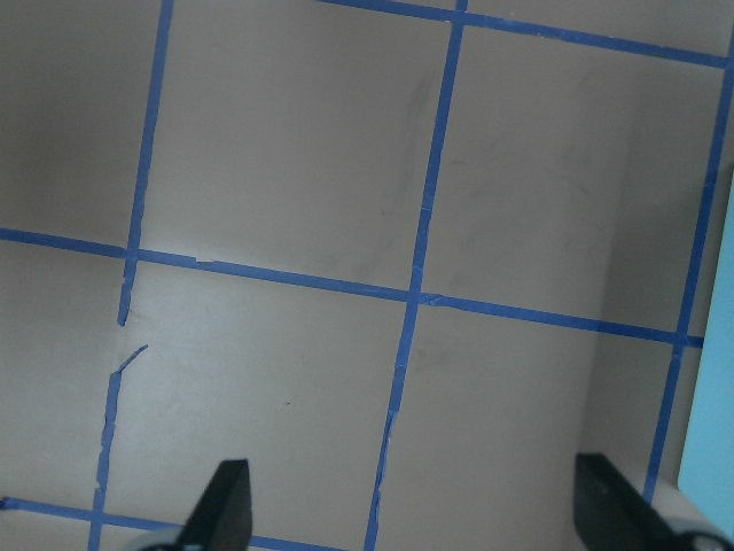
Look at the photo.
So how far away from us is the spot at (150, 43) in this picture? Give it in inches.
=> 17.5 in
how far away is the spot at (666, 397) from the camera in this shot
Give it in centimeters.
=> 46.7 cm
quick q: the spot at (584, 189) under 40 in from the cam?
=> yes
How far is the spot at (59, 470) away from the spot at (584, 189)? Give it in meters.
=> 0.524 m
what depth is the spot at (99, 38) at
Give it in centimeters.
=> 44.4 cm
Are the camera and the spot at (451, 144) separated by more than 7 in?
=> yes
